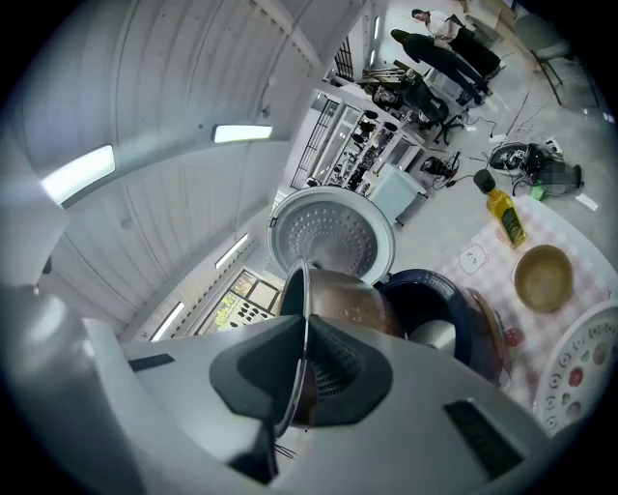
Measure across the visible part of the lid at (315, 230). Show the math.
Actual size ≈ 25.1 cm
Edges: (269, 225), (394, 241)
Size in the image = √((394 − 269)² + (241 − 225)²) = 126 px
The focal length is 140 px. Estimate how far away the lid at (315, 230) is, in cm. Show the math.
Depth = focal length × actual size / size in the image = 140 × 25.1 / 126 = 27.9 cm
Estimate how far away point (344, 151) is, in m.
2.79
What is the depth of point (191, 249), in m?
2.25
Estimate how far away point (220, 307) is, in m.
3.75
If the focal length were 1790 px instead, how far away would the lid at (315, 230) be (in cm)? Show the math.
Depth = focal length × actual size / size in the image = 1790 × 25.1 / 126 = 356.6 cm
